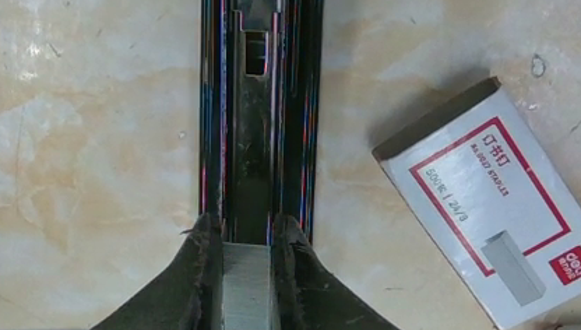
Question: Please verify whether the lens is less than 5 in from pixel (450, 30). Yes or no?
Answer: No

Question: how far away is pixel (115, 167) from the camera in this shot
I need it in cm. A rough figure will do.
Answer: Estimated at 19 cm.

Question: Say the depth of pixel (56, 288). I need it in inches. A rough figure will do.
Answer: Maybe 8 in.

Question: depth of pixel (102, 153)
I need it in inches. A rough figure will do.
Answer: 7 in.

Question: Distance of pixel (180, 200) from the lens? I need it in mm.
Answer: Depth: 190 mm.

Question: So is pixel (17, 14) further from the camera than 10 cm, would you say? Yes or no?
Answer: Yes

